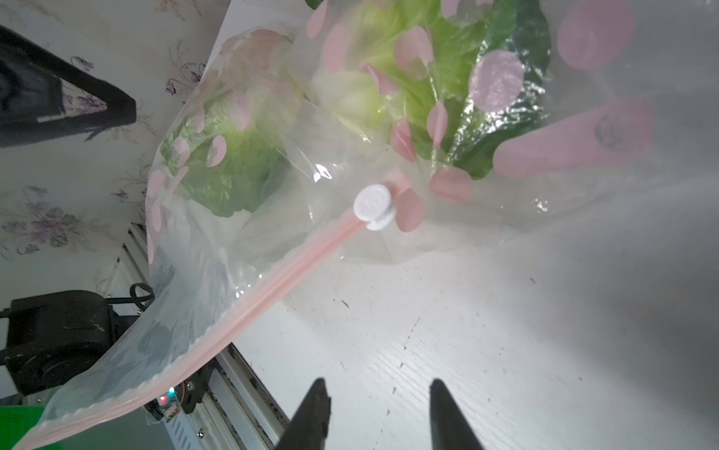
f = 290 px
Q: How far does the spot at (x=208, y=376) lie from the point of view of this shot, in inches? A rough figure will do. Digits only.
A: 14
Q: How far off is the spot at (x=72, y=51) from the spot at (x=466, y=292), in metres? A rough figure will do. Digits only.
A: 0.68
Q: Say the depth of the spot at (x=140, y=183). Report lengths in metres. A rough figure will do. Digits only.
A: 0.61
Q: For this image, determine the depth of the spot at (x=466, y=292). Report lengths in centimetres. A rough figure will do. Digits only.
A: 20
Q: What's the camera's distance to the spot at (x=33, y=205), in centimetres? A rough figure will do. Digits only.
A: 52
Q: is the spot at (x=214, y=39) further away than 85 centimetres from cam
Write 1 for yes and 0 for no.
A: 0
